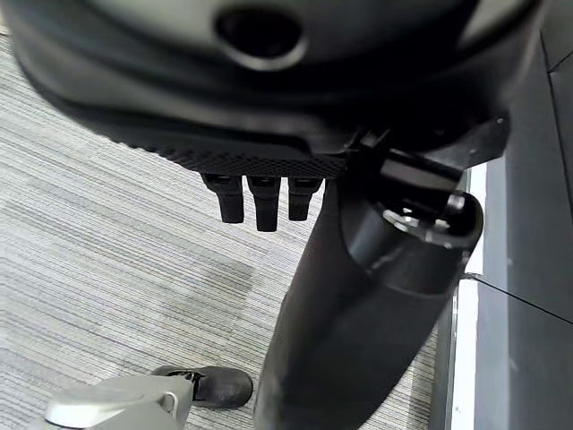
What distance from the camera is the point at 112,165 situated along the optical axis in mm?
615

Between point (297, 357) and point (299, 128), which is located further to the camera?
point (297, 357)

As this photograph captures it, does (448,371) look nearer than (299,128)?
No

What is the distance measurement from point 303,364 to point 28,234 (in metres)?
0.705

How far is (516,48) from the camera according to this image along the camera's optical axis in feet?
0.149

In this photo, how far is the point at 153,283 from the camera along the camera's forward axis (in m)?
0.553

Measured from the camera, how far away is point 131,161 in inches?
24.72

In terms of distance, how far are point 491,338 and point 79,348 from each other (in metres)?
0.776

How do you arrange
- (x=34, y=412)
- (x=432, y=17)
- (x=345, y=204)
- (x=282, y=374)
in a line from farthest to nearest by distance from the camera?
(x=34, y=412) > (x=282, y=374) > (x=345, y=204) > (x=432, y=17)

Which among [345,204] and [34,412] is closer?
[345,204]

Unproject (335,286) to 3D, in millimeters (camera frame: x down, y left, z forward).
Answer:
(16, -9, 70)

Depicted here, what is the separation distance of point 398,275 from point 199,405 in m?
0.508

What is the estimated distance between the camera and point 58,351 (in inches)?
19.27

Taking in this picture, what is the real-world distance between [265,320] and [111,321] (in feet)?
0.962

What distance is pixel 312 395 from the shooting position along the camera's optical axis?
88 mm

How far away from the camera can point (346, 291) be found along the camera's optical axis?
2.67 inches

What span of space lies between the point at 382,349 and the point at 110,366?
60.0cm

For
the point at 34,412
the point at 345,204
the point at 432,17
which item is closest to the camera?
the point at 432,17

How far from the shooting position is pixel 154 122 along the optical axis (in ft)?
0.174

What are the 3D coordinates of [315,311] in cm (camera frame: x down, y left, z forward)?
(2.4, -0.4, 7.5)

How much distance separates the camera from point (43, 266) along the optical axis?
1.720 feet

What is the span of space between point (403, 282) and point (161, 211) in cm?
63.4

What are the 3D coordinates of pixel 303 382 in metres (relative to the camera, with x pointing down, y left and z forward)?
(0.050, -0.001, 0.086)
